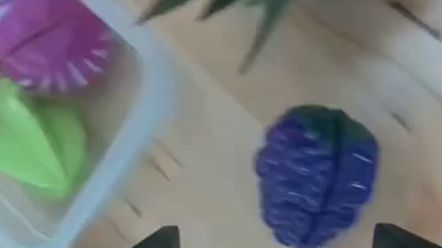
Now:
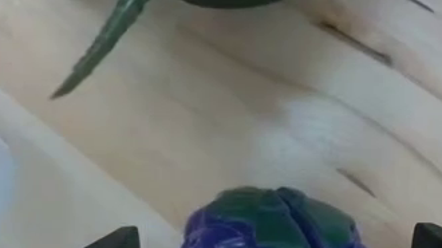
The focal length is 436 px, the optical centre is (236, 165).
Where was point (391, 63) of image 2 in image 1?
[439, 37]
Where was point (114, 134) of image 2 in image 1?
[239, 71]
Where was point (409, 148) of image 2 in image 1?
out of view
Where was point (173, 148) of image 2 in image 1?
[278, 84]
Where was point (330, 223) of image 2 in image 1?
[367, 141]
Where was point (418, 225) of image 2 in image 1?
on the gripper
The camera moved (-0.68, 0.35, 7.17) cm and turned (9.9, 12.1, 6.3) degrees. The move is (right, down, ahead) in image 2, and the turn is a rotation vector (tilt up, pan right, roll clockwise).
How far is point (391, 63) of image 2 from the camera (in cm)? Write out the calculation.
In image 1: (439, 37)
Lens distortion: small
With the camera's turn undone = (439, 37) rotated by (-9.9, -12.1, -6.3) degrees = (321, 107)
Shift in x = 321 - 391 = -70 px
Pixels from centre = 321 - 236 = 85 px
Depth = (focal length * move right - pixels from centre * move ahead) / shift = (436 * (-0.68) - 85 * 7.17) / (-70) = (-296.48 - 609.45) / (-70) = -905.93 / (-70) = 12.9 cm
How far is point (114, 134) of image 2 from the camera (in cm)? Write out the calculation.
In image 1: (239, 71)
Lens distortion: small
With the camera's turn undone = (239, 71) rotated by (-9.9, -12.1, -6.3) degrees = (140, 152)
Shift in x = 140 - 114 = 26 px
Pixels from centre = 140 - 236 = -96 px
Depth = (focal length * move right - pixels from centre * move ahead) / shift = (436 * (-0.68) - (-96) * 7.17) / 26 = (-296.48 - (-688.32)) / 26 = 391.84 / 26 = 15.1 cm
